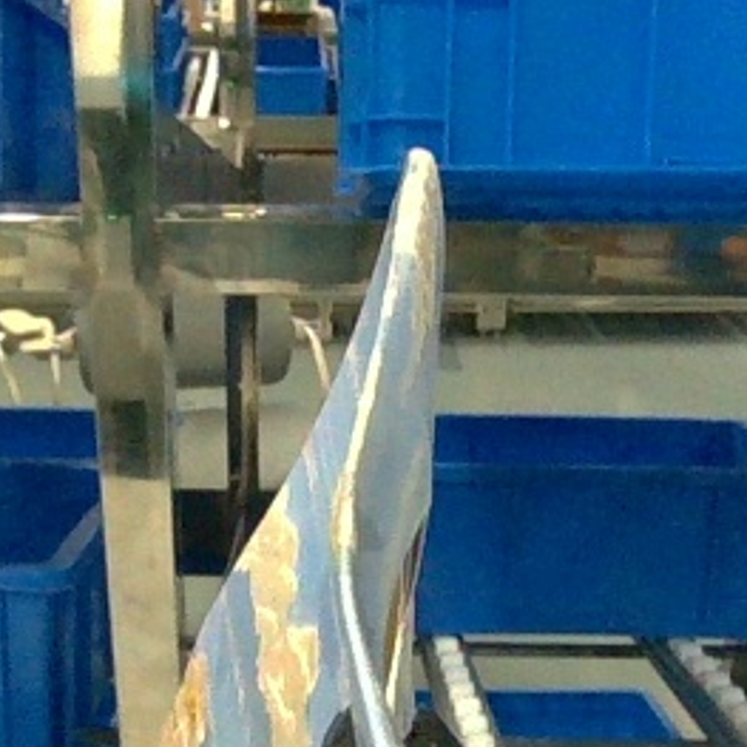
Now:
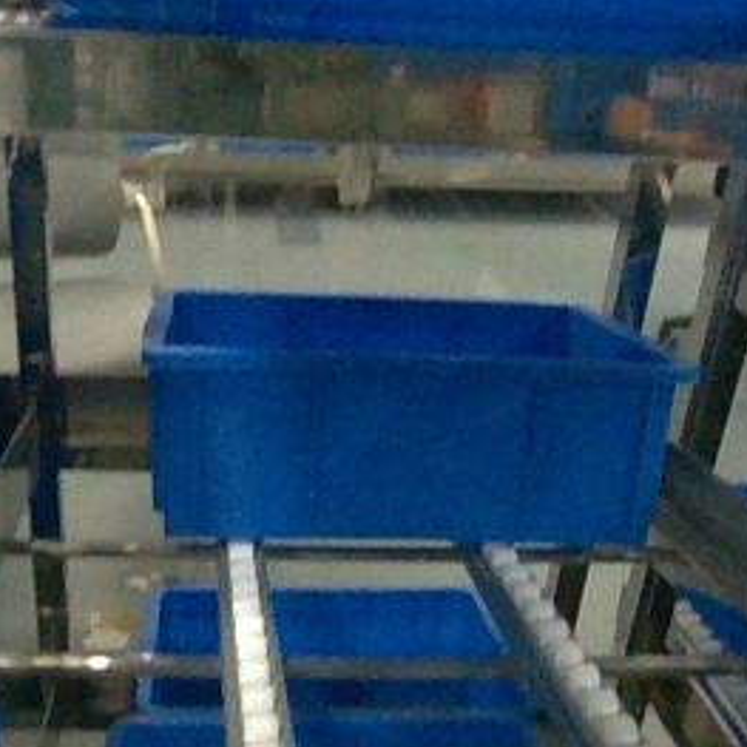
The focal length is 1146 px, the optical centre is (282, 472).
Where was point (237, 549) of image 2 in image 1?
[442, 642]
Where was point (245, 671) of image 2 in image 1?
[473, 744]
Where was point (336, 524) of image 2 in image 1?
[531, 619]
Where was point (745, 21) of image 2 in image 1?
out of view
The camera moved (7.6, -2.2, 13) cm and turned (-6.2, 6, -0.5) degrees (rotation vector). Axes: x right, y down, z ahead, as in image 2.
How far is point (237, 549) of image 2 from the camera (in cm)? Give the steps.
Match in image 1: (442, 642)
Lens distortion: small
Without the rotation = (442, 642) rotated by (6.2, -6, 0.5) degrees = (319, 517)
Shift in x = 319 − 237 = 82 px
Pixels from centre = 319 − 282 = 37 px
Depth = (focal length × move right − pixels from centre × move ahead) / shift = (1146 × 7.6 − 37 × 13) / 82 = (8709.6 − 481) / 82 = 8228.6 / 82 = 100.3 cm
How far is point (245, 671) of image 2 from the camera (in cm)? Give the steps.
Match in image 1: (473, 744)
Lens distortion: small
Without the rotation = (473, 744) rotated by (6.2, -6, 0.5) degrees = (347, 614)
Shift in x = 347 − 245 = 102 px
Pixels from centre = 347 − 282 = 65 px
Depth = (focal length × move right − pixels from centre × move ahead) / shift = (1146 × 7.6 − 65 × 13) / 102 = (8709.6 − 845) / 102 = 7864.6 / 102 = 77.1 cm
